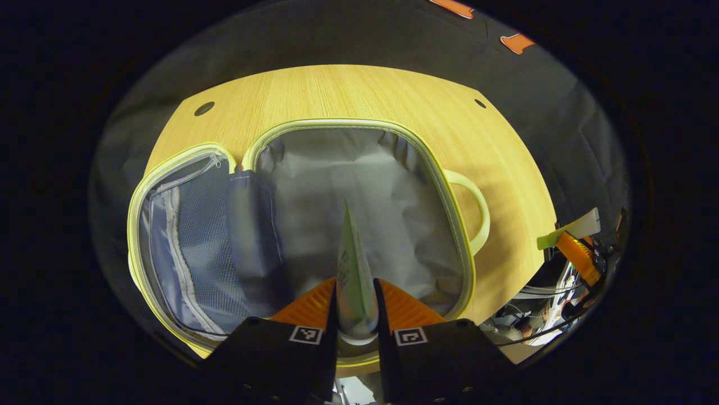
(1) Give me the range from the camera to the spot at x=418, y=89. Report lengths in cm.
Solution: 39.4 centimeters
(2) Is it the case that the spot at x=211, y=203 is closer to the camera than the spot at x=490, y=297?
Solution: yes
(3) From the camera, how far is the spot at x=271, y=79 (cm)?
Solution: 30.4 centimeters
(4) Which one is deeper in the image, the spot at x=506, y=215 or the spot at x=296, y=165?
Solution: the spot at x=506, y=215
